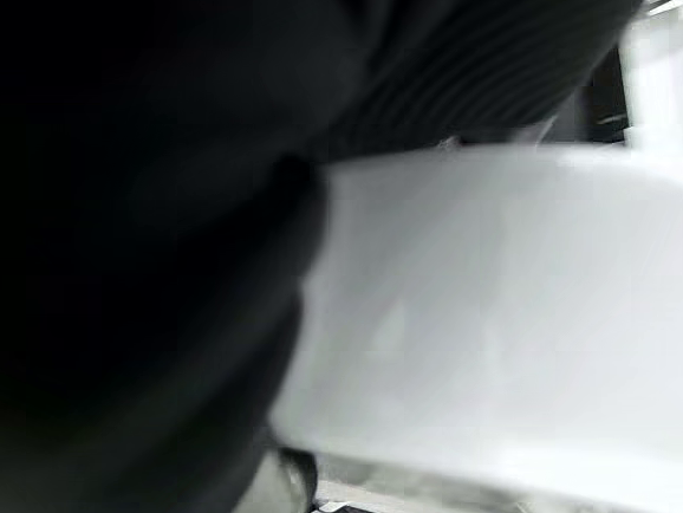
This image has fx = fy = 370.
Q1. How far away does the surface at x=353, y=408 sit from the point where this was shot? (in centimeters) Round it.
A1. 13 centimeters

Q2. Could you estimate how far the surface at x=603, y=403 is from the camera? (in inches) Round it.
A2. 5 inches

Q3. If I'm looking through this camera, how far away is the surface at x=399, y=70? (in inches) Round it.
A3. 3 inches

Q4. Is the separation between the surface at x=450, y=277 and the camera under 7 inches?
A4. yes

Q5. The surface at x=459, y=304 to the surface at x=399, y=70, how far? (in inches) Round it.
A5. 3 inches

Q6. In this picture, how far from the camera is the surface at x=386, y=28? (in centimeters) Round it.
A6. 6 centimeters

